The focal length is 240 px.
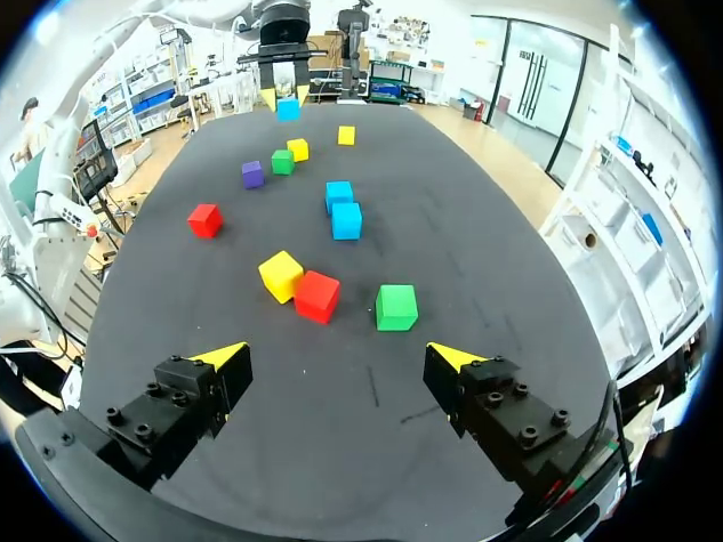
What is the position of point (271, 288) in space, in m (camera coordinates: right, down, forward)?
(-0.081, 0.016, 0.207)

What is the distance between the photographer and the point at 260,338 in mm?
193

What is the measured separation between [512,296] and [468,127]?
151.71 inches

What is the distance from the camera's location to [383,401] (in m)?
0.173

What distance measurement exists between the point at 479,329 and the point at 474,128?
3.987 meters

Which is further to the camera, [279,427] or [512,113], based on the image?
[512,113]

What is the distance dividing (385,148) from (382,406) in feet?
1.440

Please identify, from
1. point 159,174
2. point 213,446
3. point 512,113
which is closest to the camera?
point 213,446

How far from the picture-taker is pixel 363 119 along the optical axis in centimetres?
54.3

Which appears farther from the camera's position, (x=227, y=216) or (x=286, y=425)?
(x=227, y=216)

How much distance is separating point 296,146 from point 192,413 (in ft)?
1.343

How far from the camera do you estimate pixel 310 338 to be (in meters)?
0.200

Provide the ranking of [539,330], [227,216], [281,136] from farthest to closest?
[281,136], [227,216], [539,330]

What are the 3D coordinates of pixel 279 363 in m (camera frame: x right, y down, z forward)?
(-0.067, 0.078, 0.183)

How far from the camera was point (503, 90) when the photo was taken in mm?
2809

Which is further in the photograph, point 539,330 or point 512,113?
point 512,113

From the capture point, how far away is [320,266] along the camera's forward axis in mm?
247

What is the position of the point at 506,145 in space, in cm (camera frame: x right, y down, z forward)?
(222.7, -185.5, 279.8)

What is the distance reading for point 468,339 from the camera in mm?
212

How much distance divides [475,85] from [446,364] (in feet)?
17.409

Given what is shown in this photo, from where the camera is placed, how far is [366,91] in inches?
116.79

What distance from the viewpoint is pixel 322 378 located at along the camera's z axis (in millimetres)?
180

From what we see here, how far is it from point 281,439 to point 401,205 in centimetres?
30.5
